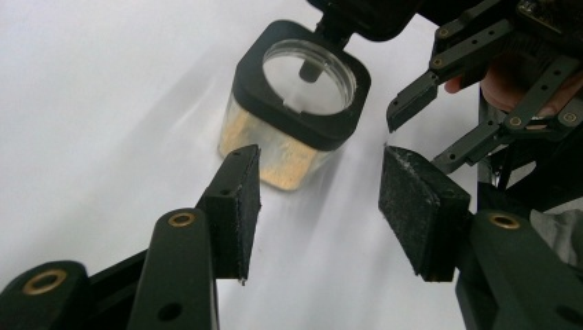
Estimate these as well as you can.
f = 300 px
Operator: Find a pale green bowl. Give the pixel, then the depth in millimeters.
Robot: not found
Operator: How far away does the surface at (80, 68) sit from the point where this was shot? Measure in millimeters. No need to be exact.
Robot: 215 millimetres
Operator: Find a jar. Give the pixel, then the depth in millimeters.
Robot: (296, 116), 156 millimetres
